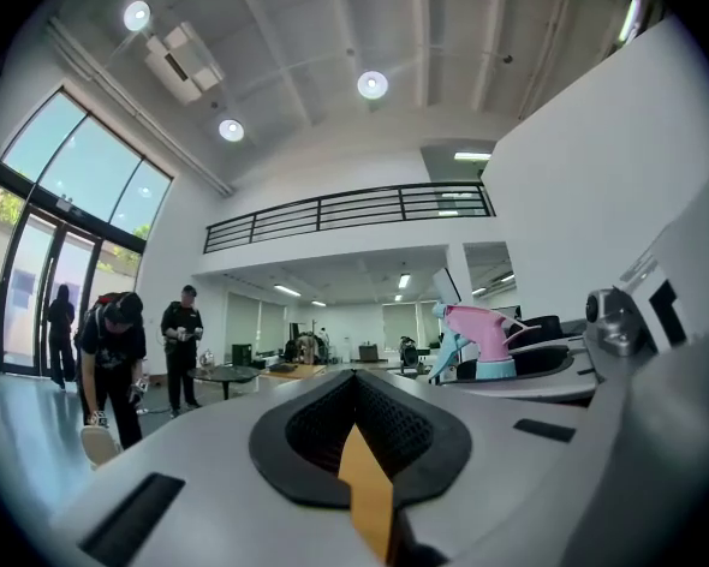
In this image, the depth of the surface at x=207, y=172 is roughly 126 inches.
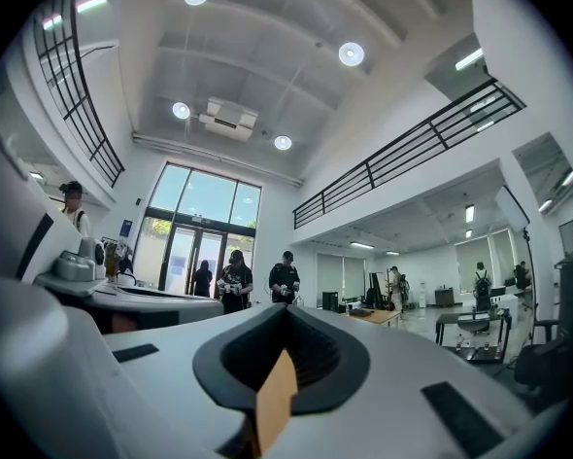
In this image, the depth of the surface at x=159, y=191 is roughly 147 inches.
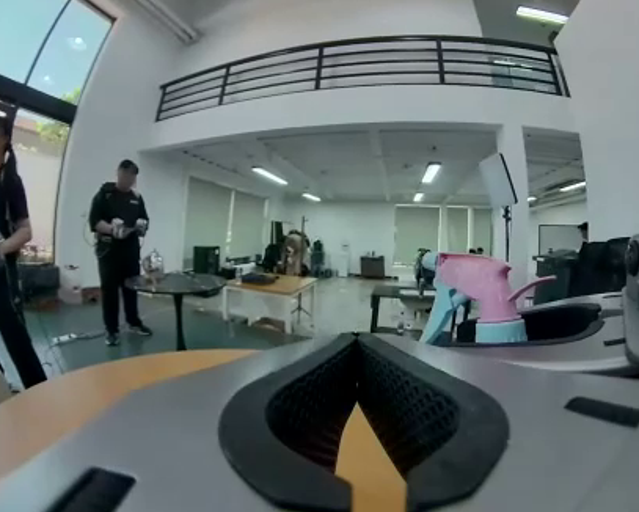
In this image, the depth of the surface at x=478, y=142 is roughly 100 inches.
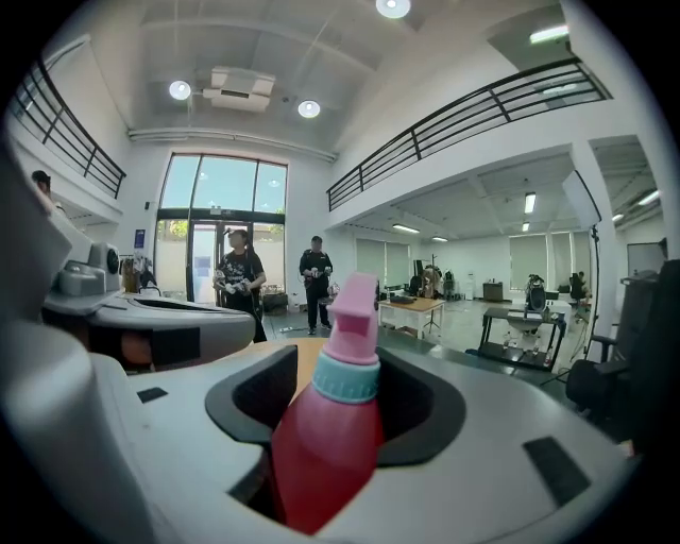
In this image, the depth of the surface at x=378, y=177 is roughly 119 inches.
